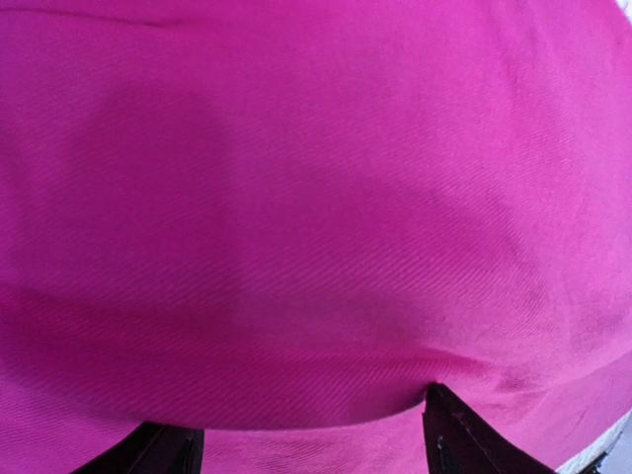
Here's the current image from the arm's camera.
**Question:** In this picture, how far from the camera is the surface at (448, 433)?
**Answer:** 2.9 inches.

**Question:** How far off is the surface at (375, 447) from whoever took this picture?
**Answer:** 5.0 inches.

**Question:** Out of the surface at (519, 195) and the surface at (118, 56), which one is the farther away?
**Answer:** The surface at (519, 195).

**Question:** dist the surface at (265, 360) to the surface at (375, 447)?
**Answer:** 3.3 inches.

